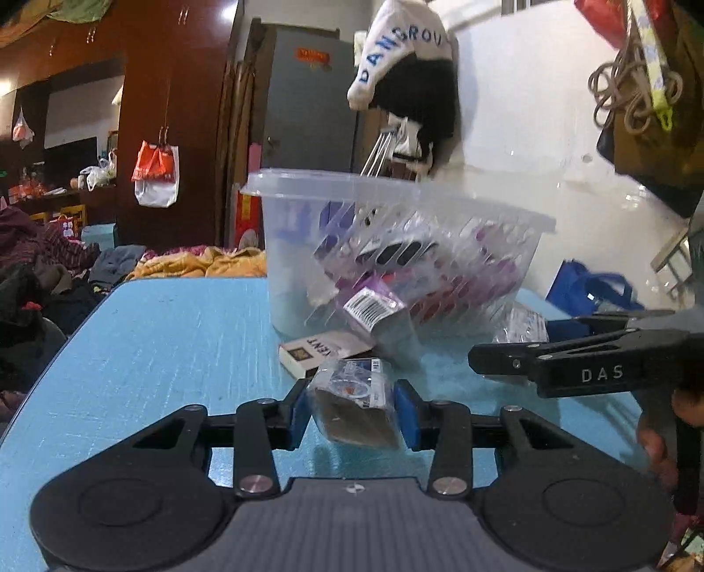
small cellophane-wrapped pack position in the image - 352,407
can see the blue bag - 1
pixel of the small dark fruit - can't see any small dark fruit
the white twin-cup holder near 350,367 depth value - white twin-cup holder not visible
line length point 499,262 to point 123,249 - 144.9cm
